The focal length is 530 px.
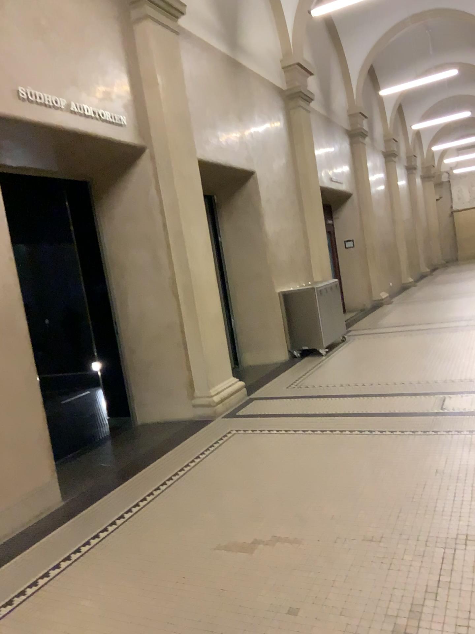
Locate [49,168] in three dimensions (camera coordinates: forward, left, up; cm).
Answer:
(451, 160, 121)

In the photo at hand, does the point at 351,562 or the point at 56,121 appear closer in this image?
the point at 351,562

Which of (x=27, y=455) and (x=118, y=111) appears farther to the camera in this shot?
(x=118, y=111)

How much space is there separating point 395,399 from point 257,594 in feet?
9.09

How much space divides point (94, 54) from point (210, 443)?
11.5ft

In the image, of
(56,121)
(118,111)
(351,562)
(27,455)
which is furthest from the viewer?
(118,111)

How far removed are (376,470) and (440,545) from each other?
3.05 feet

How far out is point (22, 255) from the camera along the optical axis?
4406 mm

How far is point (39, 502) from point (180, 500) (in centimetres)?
97

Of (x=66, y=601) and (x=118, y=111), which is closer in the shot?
(x=66, y=601)

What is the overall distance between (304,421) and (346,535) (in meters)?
1.99

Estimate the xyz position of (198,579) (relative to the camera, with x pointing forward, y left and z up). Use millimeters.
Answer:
(2506, 183, -1279)

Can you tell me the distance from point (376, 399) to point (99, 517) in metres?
2.65

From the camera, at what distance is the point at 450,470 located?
3223 mm

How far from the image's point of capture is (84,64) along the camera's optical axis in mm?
4461

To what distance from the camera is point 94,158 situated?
15.8ft

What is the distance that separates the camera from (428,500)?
2.91 metres

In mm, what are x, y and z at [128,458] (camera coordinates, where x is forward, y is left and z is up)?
(4422, 903, -1241)

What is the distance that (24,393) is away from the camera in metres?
3.53

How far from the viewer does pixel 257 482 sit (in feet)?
11.5

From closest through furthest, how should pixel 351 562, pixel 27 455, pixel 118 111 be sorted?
1. pixel 351 562
2. pixel 27 455
3. pixel 118 111

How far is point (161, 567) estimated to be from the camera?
2.67m

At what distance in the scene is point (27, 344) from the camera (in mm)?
3598
